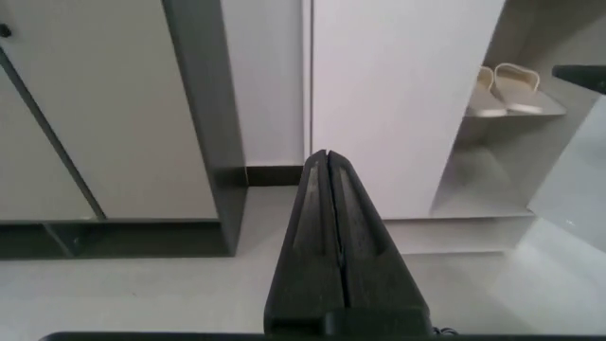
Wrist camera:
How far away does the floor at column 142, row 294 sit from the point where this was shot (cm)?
64.4 centimetres

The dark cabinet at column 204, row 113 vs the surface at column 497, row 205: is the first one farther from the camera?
nope

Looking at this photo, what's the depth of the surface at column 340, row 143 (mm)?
499 millimetres

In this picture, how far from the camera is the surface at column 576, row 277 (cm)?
67.3 centimetres

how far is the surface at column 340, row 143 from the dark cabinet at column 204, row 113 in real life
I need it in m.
0.227 metres

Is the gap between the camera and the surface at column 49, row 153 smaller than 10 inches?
nope

